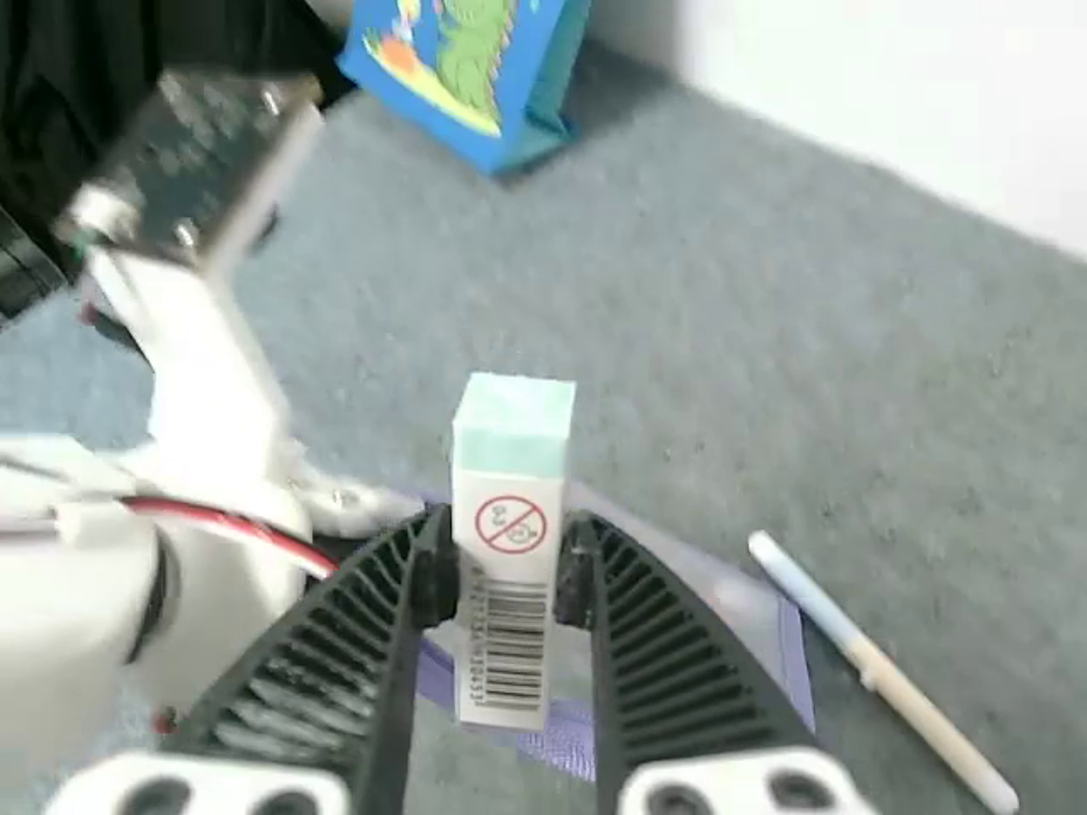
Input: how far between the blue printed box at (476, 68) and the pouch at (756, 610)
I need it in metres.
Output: It's about 0.415 m.
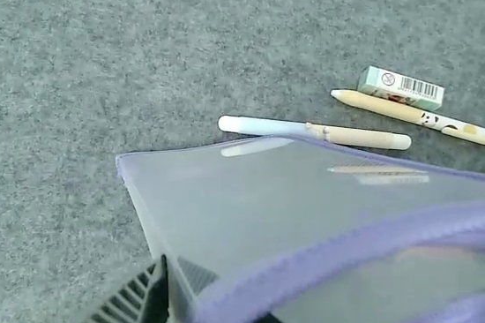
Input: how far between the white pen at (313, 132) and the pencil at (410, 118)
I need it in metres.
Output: It's about 0.075 m.
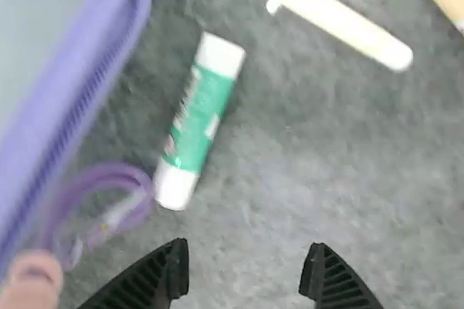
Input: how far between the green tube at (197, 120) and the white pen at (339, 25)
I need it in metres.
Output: It's about 0.074 m.
